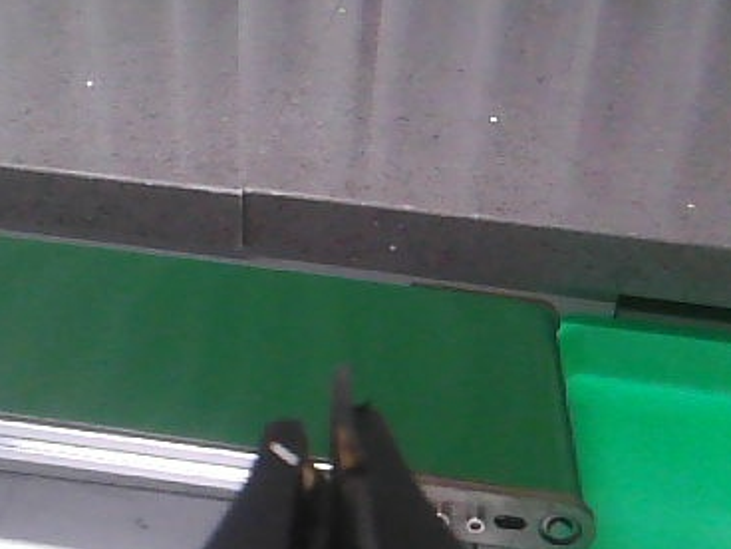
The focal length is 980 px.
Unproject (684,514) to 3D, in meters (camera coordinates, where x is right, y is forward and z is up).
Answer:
(0.156, 0.503, -0.117)

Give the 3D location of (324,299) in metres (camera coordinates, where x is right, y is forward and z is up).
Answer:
(-0.021, 0.510, -0.013)

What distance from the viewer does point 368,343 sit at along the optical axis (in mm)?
481

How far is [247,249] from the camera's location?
0.58 meters

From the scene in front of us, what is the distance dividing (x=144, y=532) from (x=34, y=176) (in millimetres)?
228

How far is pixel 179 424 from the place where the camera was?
0.42 metres

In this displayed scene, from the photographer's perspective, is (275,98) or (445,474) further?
(275,98)

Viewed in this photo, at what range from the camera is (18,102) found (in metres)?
0.66

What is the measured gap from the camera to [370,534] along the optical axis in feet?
0.28

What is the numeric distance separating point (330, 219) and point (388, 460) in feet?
1.54

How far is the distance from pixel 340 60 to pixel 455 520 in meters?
0.48

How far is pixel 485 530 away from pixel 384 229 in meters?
0.21

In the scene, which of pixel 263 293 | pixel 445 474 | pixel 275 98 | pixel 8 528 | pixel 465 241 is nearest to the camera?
pixel 445 474

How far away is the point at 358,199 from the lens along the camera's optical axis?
56.6 centimetres

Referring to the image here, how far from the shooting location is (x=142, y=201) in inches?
22.41

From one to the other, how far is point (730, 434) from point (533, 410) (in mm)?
170

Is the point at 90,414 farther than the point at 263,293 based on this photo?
No

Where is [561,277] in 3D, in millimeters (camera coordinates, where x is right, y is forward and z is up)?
(112, 571, -1)

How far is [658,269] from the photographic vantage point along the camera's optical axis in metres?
0.56

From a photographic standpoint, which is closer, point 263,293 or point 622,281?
point 263,293

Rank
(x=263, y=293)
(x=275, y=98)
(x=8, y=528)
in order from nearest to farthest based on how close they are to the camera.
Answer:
1. (x=8, y=528)
2. (x=263, y=293)
3. (x=275, y=98)

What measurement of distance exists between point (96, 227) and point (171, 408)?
7.64 inches

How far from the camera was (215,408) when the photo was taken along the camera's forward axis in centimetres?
42.8
